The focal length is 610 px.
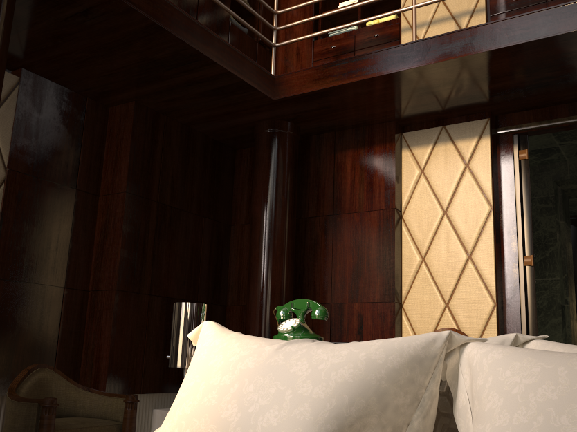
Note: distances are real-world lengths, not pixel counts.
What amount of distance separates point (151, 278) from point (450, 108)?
219cm

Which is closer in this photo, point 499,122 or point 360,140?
point 499,122

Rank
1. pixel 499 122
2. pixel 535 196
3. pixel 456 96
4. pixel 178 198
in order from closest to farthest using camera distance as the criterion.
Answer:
pixel 456 96
pixel 499 122
pixel 178 198
pixel 535 196

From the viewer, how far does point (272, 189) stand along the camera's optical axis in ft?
13.4

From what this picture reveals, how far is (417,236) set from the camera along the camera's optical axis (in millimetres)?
3946

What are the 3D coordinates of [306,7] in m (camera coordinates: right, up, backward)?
(0.15, 1.68, -4.94)

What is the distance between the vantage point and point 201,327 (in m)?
1.19

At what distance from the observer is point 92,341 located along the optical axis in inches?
146

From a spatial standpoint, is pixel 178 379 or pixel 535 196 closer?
pixel 178 379

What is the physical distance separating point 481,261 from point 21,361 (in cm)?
271

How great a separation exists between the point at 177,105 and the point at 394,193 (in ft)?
5.02

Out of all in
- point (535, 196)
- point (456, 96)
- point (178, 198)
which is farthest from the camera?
point (535, 196)

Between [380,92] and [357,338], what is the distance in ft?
5.09

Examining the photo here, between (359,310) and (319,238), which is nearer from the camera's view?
(359,310)

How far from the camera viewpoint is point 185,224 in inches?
168

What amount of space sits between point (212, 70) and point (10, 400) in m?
1.98

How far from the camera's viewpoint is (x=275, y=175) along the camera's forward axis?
13.5 feet

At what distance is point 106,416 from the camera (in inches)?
119

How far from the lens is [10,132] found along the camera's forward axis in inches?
137

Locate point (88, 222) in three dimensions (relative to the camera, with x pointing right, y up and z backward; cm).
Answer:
(-125, -4, -387)

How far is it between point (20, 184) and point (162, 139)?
100 centimetres

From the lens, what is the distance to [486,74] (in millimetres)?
3417

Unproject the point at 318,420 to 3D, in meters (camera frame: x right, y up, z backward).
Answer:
(0.04, -0.27, -0.82)
